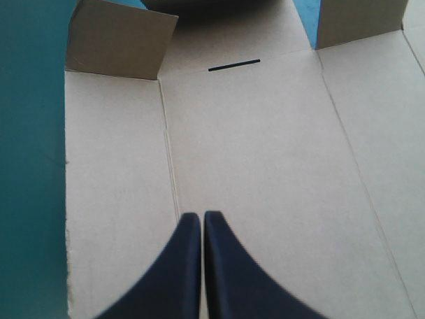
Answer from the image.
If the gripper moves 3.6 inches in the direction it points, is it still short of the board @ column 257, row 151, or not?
Yes
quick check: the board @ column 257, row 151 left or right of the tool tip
Right
